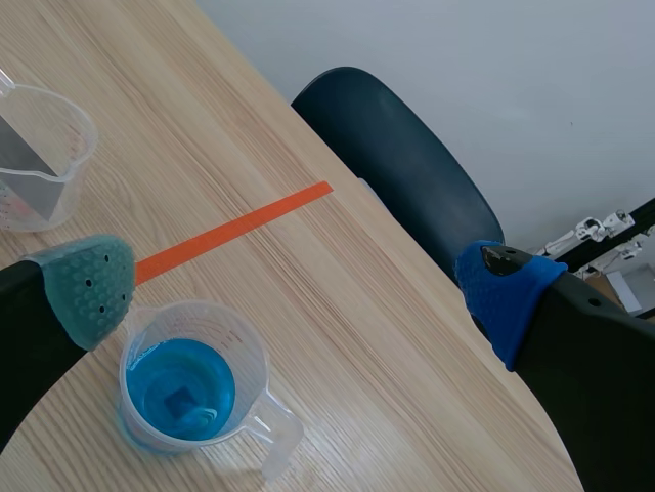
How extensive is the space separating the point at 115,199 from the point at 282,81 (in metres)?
0.872

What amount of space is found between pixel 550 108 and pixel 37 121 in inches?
54.05

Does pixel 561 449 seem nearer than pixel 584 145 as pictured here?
Yes

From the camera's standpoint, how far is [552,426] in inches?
20.56

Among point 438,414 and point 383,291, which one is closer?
point 438,414

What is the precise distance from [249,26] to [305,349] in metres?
0.936

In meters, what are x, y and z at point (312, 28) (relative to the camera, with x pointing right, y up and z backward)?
(-0.056, 0.565, -1.043)

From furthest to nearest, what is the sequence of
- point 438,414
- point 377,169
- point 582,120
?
1. point 582,120
2. point 377,169
3. point 438,414

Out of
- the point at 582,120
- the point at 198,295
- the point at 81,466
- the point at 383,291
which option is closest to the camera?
the point at 81,466

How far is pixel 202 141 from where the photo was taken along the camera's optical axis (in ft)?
1.590

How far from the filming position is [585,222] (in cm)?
158.2

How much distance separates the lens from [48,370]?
85 millimetres

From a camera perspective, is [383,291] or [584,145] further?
[584,145]

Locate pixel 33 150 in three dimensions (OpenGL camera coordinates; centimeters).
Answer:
(-24.6, 7.7, -32.3)

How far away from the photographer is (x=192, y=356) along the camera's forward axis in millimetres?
306

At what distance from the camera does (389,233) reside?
1.875ft

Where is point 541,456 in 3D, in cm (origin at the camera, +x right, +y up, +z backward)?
(25.5, -26.0, -48.4)

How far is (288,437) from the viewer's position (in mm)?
343

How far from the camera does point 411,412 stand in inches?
16.64

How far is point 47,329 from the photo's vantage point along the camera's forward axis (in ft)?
0.272

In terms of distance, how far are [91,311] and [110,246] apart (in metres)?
0.016

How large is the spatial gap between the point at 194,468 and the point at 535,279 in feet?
0.992

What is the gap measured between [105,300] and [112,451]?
9.66 inches
